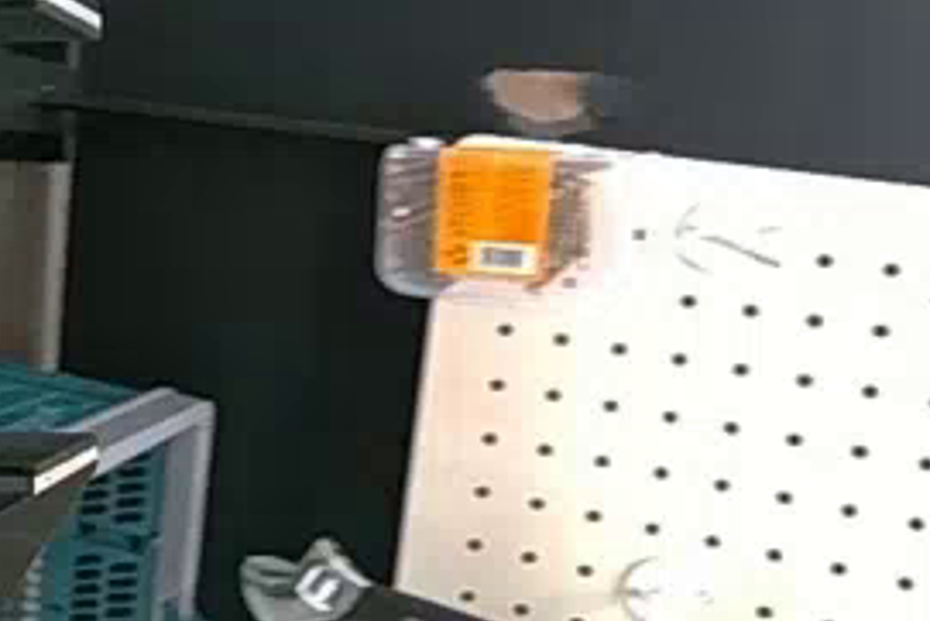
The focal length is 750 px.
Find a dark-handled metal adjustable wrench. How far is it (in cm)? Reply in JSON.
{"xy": [320, 588], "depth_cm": 31.5}
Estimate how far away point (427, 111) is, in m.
0.42
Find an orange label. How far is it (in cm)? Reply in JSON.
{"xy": [492, 211], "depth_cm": 28.9}
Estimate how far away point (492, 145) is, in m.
0.35
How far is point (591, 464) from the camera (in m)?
0.38
